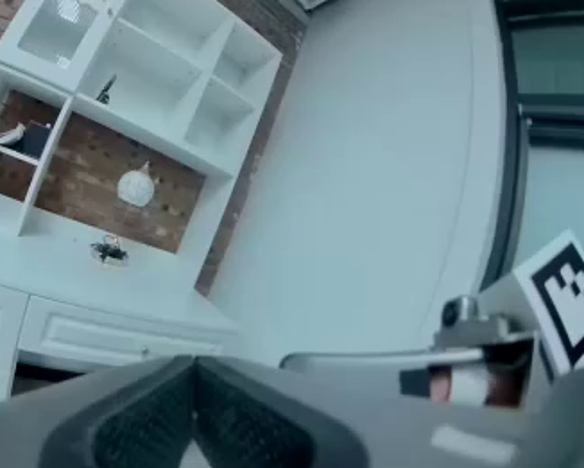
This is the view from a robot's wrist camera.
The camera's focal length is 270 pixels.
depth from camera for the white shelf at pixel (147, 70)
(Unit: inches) 36.4
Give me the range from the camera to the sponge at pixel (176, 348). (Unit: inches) not in view
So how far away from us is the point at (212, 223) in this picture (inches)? 43.6
